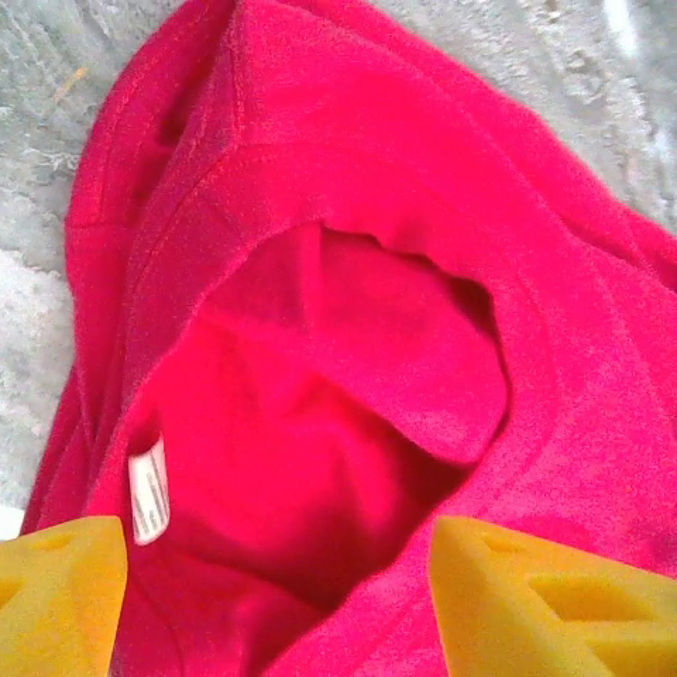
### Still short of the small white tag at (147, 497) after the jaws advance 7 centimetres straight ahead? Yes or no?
no

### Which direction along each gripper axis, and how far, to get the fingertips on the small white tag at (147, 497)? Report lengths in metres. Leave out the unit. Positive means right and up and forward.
[-0.04, -0.03, 0.05]

